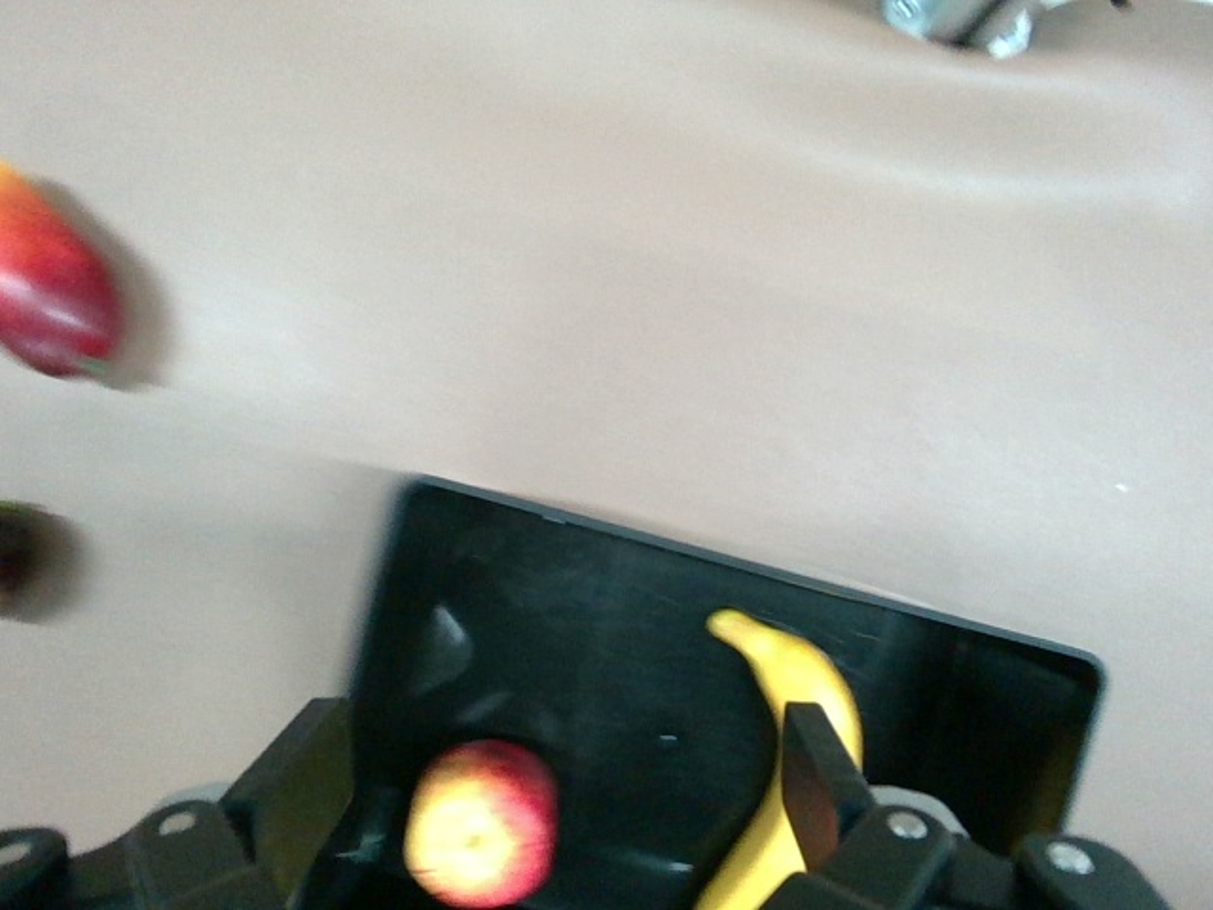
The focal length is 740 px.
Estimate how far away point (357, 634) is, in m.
0.406
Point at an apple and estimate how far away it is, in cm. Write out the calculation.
Position in the image: (482, 823)
Edges: (407, 819), (555, 829)
Apparent size = √((555 − 407)² + (829 − 819)²) = 148 px
Physical size ≈ 7.1 cm
Distance = focal length × physical size ÷ apparent size = 740 × 7.1 ÷ 148 = 35.5 cm
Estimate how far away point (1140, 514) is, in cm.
41.6
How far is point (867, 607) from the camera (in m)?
0.411
